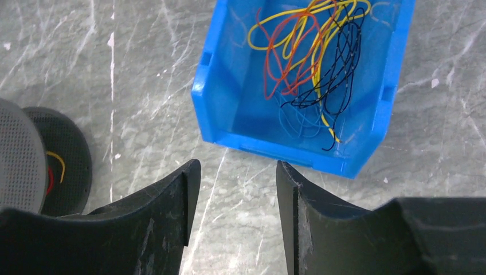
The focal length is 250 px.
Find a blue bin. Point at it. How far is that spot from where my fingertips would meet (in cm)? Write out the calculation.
Where the fingertips would meet: at (237, 167), depth ≈ 14.9 cm
Blue bin: at (230, 114), depth ≈ 28.5 cm
Ahead = object depth − fingertip depth = 28.5 − 14.9 = 13.6 cm
Right of the fingertips ≈ -1.4 cm
Down from the fingertips ≈ -4.3 cm
Distance = √(ahead² + right² + down²) = √(13.6² + (-1.4)² + (-4.3)²) = 14.3 cm
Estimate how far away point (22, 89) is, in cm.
36.7
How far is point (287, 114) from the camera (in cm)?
29.9
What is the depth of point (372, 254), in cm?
4.0
